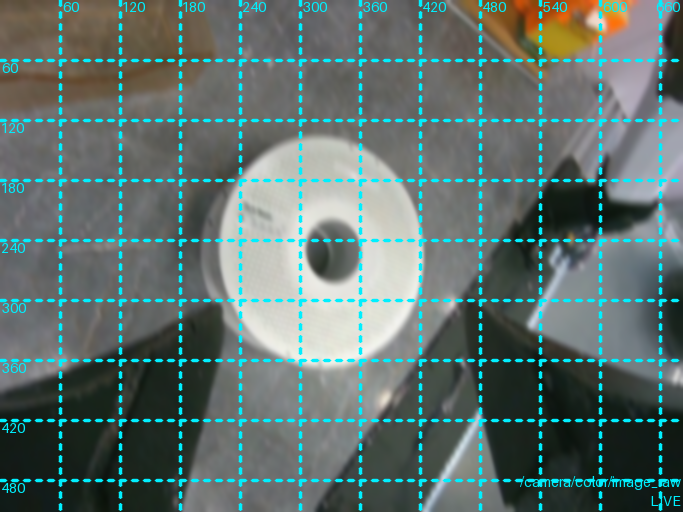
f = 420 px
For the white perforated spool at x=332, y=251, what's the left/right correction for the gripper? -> Left: 1.2 centimeters.
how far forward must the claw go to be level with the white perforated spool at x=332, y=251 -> 19.4 centimeters.
